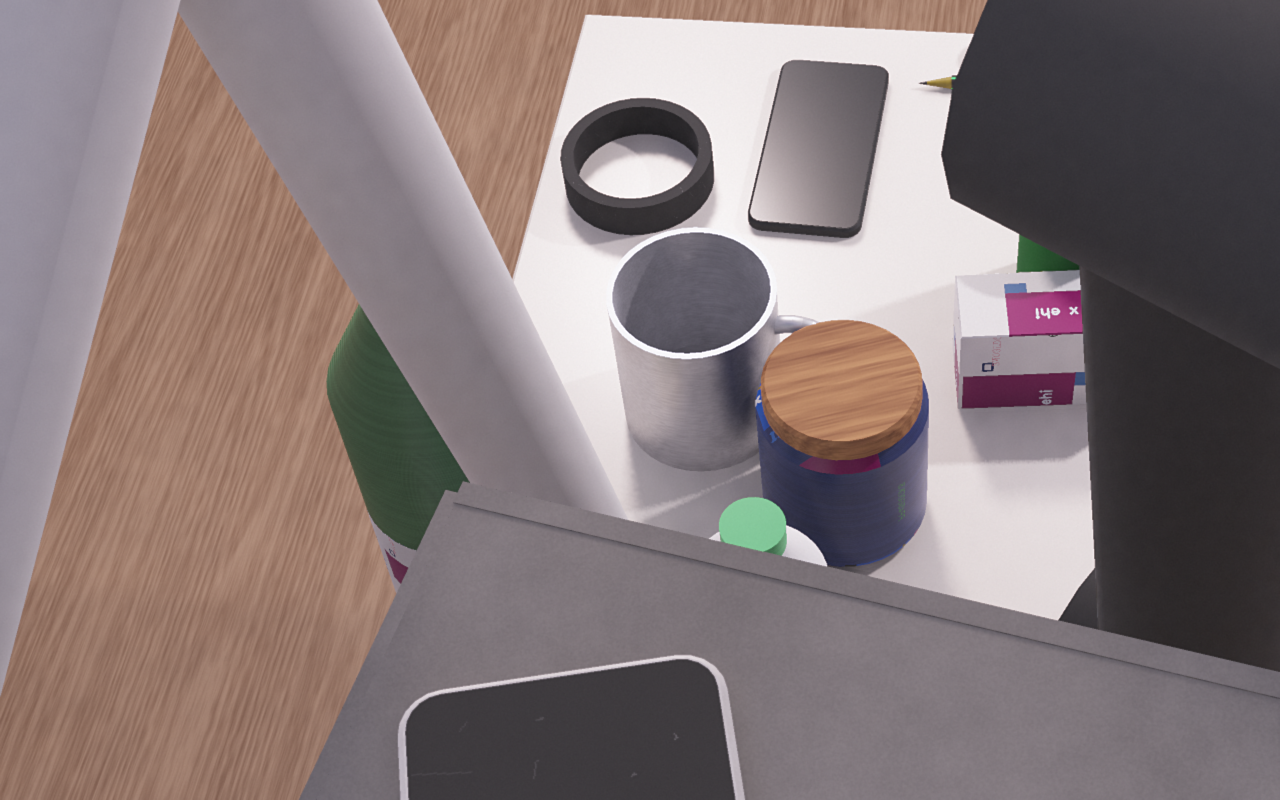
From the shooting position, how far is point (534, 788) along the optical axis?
0.461m

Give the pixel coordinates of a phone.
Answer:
[819, 149]

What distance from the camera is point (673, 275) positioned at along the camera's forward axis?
44.66 inches

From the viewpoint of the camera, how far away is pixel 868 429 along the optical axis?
3.303 feet

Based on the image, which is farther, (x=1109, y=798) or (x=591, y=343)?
(x=591, y=343)

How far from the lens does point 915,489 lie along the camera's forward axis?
1.057 meters

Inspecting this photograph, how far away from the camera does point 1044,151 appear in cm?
51.5

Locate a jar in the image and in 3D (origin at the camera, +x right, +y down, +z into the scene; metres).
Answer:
[845, 439], at (0.099, 0.019, 1.004)

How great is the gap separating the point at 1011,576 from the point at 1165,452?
46.4cm

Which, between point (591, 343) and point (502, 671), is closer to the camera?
point (502, 671)

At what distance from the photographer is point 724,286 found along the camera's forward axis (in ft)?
3.739

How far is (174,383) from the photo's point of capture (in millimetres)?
2133

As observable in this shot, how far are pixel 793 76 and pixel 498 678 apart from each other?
0.866m

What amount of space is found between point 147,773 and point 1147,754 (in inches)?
60.04

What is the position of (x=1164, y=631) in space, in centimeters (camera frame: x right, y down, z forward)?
(18.5, 8.2, 73.5)

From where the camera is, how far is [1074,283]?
1.109m

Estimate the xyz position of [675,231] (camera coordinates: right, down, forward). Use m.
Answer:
(0.019, -0.090, 1.110)

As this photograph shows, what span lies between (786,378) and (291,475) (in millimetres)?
1101
